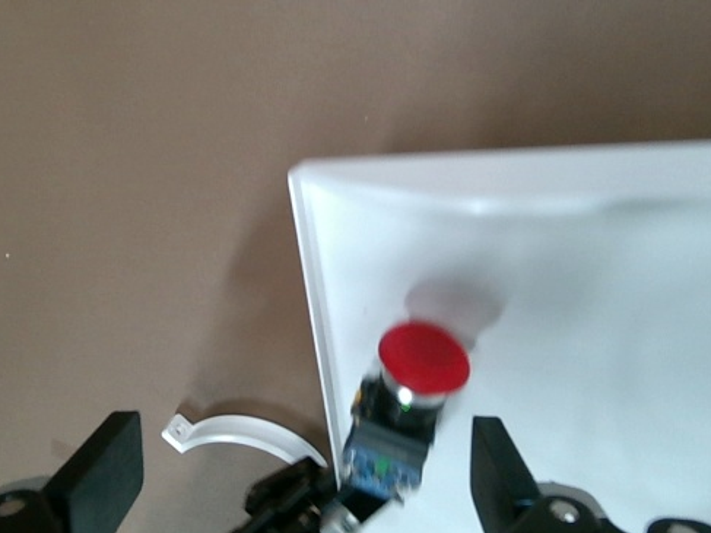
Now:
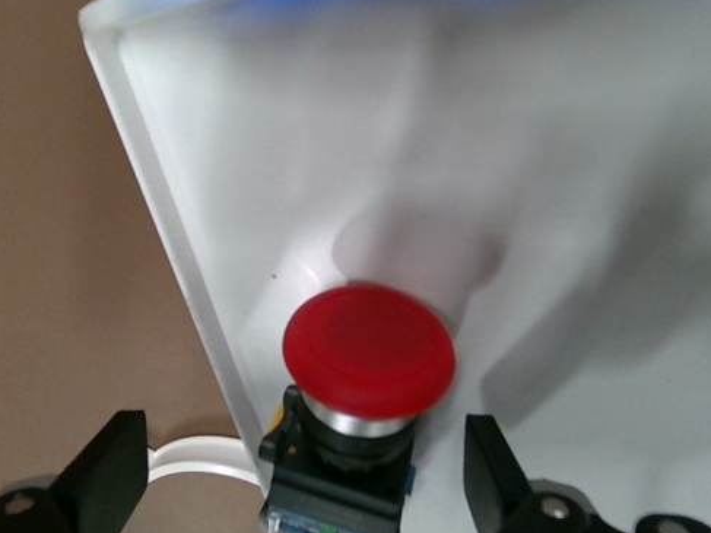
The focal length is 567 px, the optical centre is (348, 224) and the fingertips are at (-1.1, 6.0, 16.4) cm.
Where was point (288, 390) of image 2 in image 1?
[366, 377]
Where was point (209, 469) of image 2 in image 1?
[241, 441]
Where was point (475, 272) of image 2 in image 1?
[484, 321]
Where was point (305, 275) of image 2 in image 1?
[385, 312]
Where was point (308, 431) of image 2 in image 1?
[383, 400]
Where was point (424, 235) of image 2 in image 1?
[458, 296]
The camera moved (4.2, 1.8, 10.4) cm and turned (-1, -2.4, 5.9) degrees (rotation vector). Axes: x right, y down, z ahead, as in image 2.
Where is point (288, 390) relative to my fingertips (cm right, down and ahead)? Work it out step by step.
Same point in image 1: (366, 377)
Lens distortion: small
Corrected for the turn = (366, 377) rotated by (1, 2.4, -5.9) degrees = (405, 363)
Parallax in x = 405 - 288 = 117 px
Pixels from centre = 405 - 348 = 57 px
Depth = (focal length * move right - pixels from centre * move ahead) / parallax = (567 * 4.2 - 57 * 10.4) / 117 = (2381.4 - 592.8) / 117 = 1788.6 / 117 = 15.3 cm
Right of the camera = (x - centre x) * depth / focal length = (288 - 348) * 15.3 / 567 = -1.6 cm
Down from the camera = (y - centre y) * depth / focal length = (390 - 224) * 15.3 / 567 = 4.5 cm
From the fingertips = (right, down, depth) - fingertips = (-1.6, 4.5, 15.3) - (-1.1, 6.0, 16.4) = (-0.5, -1.5, -1.1) cm
Between the fingers? maybe
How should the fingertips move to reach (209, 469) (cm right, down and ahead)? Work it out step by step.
Same point in image 1: (241, 441)
Lens distortion: small
Corrected for the turn = (241, 441) rotated by (1, 2.4, -5.9) degrees = (288, 437)
Parallax in x = 288 - 209 = 79 px
Pixels from centre = 288 - 348 = -60 px
Depth = (focal length * move right - pixels from centre * move ahead) / parallax = (567 * 4.2 - (-60) * 10.4) / 79 = (2381.4 - (-624)) / 79 = 3005.4 / 79 = 38.0 cm
Right of the camera: about -9.4 cm
Down from the camera: about 16.6 cm
From the fingertips = (right, down, depth) - fingertips = (-9.4, 16.6, 38.0) - (-1.1, 6.0, 16.4) = (-8.3, 10.6, 21.6) cm
Between the fingers? no
